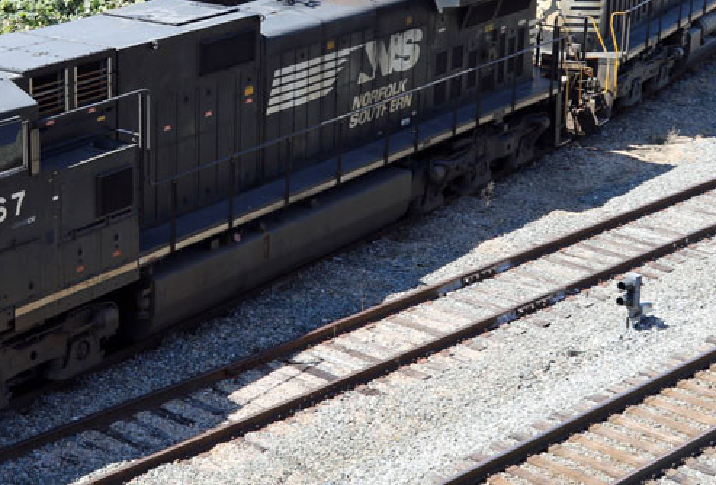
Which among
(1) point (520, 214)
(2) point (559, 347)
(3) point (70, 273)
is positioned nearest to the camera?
(3) point (70, 273)

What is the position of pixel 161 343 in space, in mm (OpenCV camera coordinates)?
(-1991, 1028, 13745)

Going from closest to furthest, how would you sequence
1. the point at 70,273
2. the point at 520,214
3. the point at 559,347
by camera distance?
the point at 70,273
the point at 559,347
the point at 520,214

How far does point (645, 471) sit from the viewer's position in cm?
1169

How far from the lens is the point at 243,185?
1475 centimetres

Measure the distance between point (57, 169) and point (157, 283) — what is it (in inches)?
81.1

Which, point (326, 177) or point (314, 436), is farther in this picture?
point (326, 177)

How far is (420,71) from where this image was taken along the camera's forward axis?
1711cm

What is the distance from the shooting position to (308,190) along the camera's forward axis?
15.0m

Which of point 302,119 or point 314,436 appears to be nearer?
point 314,436

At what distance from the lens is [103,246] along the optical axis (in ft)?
40.1

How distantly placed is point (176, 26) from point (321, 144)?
311 cm

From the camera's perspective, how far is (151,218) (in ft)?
44.0

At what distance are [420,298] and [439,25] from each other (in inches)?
155

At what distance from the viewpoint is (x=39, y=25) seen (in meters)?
15.7

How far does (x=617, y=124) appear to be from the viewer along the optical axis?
22191mm

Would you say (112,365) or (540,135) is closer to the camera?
(112,365)

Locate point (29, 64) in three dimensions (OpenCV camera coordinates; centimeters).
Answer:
(-285, -154, 1151)

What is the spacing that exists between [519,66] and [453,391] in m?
7.26

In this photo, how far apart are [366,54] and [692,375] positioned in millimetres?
5223

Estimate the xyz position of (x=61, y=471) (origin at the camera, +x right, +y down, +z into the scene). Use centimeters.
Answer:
(-247, 191, 1126)

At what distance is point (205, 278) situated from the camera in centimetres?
1378

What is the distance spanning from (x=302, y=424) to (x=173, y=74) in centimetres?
360
